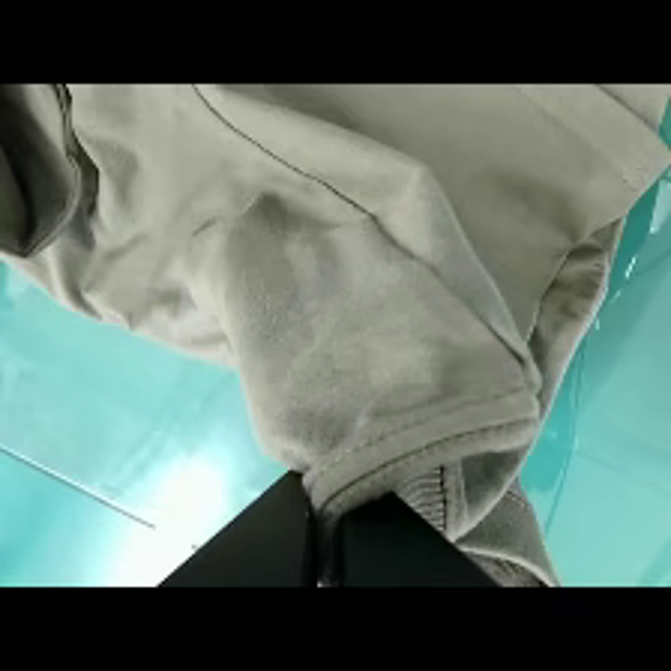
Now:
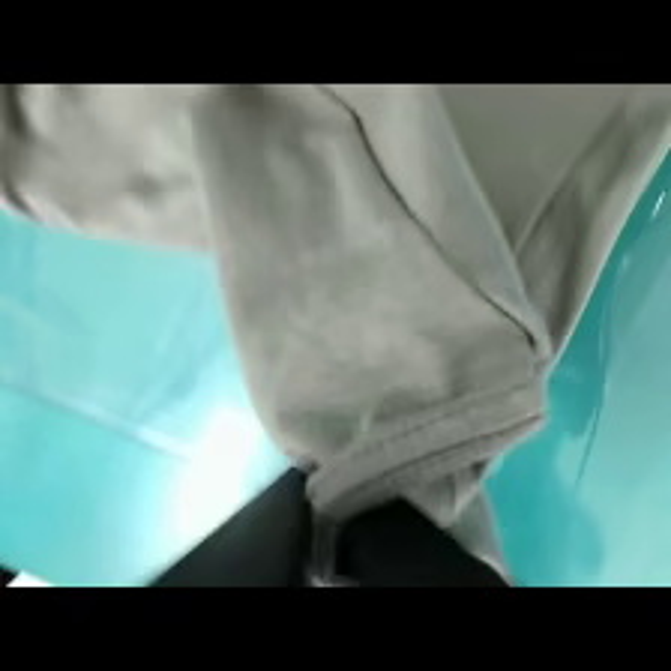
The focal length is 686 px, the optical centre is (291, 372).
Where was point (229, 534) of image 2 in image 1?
on the gripper
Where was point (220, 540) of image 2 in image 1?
on the gripper
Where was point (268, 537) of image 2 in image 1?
on the gripper
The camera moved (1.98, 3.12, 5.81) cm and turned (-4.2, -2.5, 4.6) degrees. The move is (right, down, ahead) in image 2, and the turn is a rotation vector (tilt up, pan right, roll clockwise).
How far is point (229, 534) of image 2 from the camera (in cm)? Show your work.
Same point in image 1: it moves with the camera, so can't triangulate
Depth by eye ≈ 12.2 cm
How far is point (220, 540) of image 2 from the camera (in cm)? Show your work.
Same point in image 1: it moves with the camera, so can't triangulate
Depth by eye ≈ 12.0 cm
